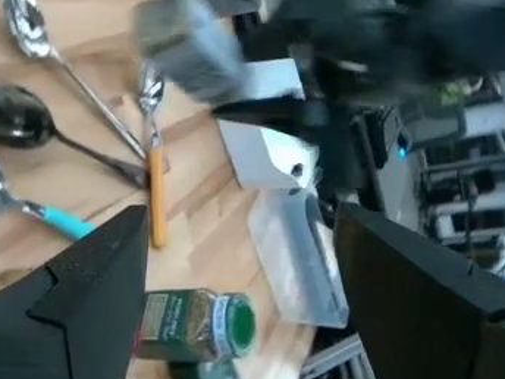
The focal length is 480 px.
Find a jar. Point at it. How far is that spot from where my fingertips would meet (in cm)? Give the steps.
Where the fingertips would meet: at (245, 223), depth ≈ 11.0 cm
Jar: at (198, 320), depth ≈ 33.4 cm
Forward = object depth - fingertip depth = 33.4 - 11.0 = 22.4 cm
Right of the fingertips ≈ -1.2 cm
Down from the fingertips ≈ 10.8 cm
Total distance = √(forward² + right² + down²) = √(22.4² + (-1.2)² + 10.8²) = 24.9 cm
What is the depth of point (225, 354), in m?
0.33
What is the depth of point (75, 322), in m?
0.06
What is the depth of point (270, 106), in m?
0.35
